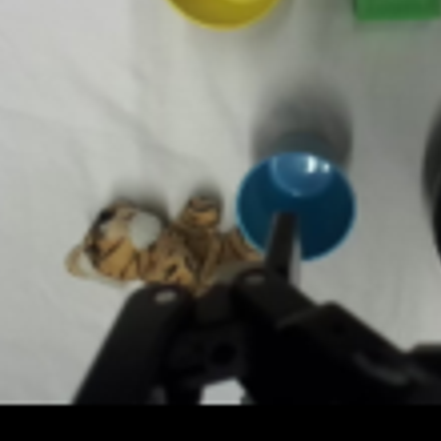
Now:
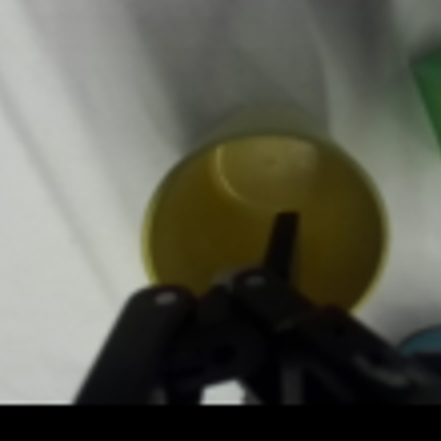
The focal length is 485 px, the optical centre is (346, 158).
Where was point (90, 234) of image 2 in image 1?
out of view
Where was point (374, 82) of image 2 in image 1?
out of view
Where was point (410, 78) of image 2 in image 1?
out of view
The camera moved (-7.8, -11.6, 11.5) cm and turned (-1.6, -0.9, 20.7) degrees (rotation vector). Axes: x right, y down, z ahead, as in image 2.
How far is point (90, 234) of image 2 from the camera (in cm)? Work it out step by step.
Match in image 1: out of view, so can't triangulate
Estimated depth ≈ 23.0 cm
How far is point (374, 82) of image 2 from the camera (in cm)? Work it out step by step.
Match in image 1: out of view, so can't triangulate
Estimated depth ≈ 22.2 cm
